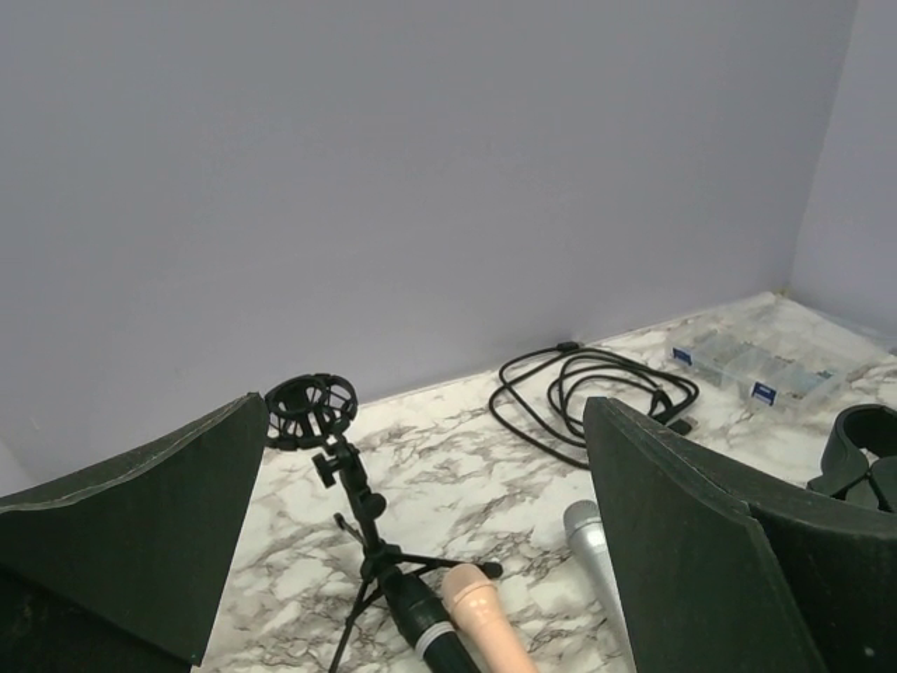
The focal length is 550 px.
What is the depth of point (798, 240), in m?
0.912
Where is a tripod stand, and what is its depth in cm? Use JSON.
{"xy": [313, 410], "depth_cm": 49.3}
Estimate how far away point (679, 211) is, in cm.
80.7
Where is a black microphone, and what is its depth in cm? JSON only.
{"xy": [422, 617], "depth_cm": 47.1}
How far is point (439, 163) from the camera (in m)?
0.665
